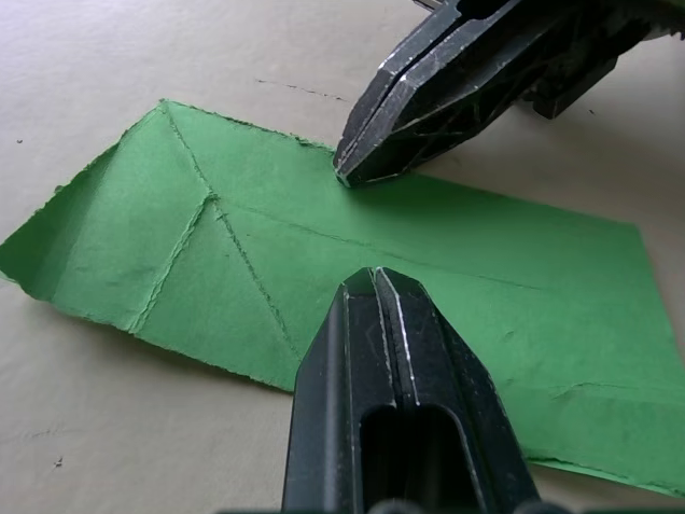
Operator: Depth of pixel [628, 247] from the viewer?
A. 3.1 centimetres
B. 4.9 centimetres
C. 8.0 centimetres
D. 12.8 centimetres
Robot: D. 12.8 centimetres
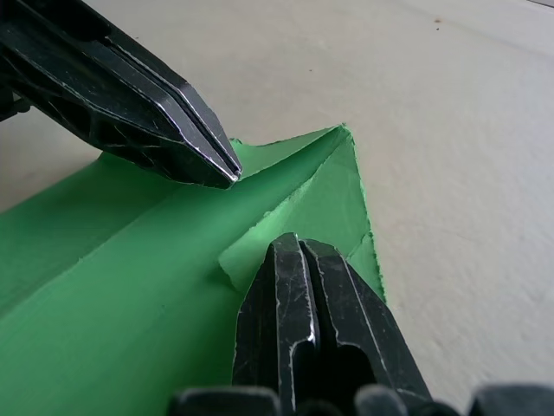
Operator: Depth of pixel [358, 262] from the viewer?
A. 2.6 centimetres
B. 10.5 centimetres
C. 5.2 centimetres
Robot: B. 10.5 centimetres
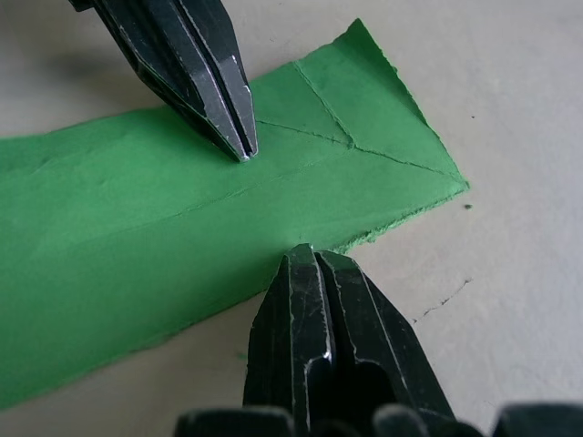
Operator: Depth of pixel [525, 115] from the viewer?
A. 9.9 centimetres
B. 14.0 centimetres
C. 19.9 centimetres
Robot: B. 14.0 centimetres
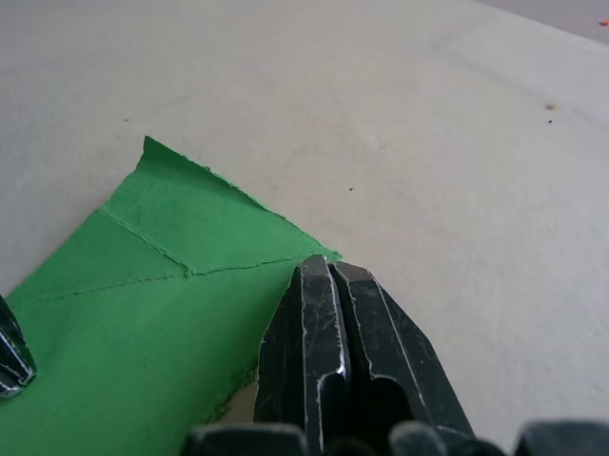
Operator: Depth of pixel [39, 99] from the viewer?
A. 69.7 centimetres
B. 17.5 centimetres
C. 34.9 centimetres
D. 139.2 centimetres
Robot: B. 17.5 centimetres
